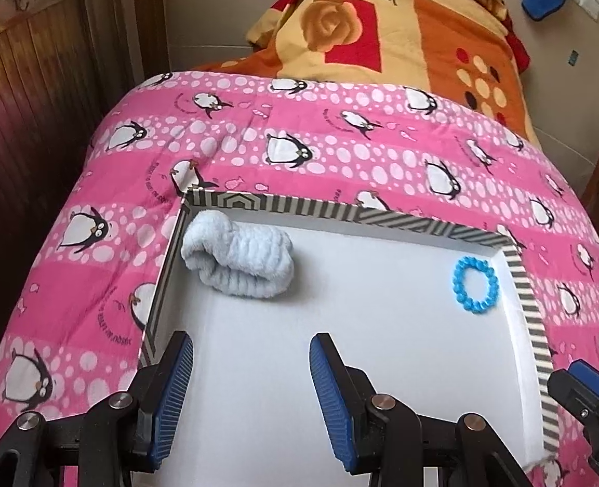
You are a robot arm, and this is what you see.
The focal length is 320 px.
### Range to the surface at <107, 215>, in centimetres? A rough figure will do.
Close to 25 cm.

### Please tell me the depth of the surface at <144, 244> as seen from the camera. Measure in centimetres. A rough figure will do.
Looks like 25 cm.

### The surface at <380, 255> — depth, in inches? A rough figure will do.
It's about 11 in away.

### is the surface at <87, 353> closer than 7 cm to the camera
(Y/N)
N

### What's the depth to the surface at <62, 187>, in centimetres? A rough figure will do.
I'd estimate 43 cm.

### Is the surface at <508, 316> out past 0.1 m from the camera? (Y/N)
Y

